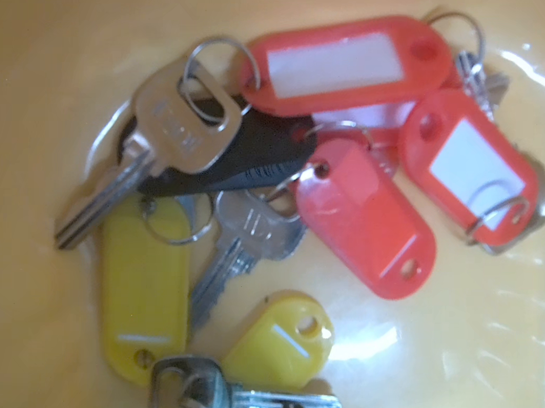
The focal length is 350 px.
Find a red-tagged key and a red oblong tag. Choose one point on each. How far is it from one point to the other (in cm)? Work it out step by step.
Red-tagged key: at (353, 207), depth ≈ 8.7 cm
Red oblong tag: at (381, 61), depth ≈ 8.4 cm
Offset in the image plane ≈ 3.3 cm
Depth offset = 8.7 - 8.4 = 0.3 cm
Distance = √(offset in the image plane² + depth offset²) = √(3.3² + 0.3²) = 3.3 cm
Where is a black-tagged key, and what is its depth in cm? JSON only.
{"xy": [269, 150], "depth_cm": 8.5}
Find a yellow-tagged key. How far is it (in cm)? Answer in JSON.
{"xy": [143, 264], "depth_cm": 9.1}
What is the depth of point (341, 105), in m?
0.08
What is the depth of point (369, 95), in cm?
8.2
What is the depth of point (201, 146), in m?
0.09
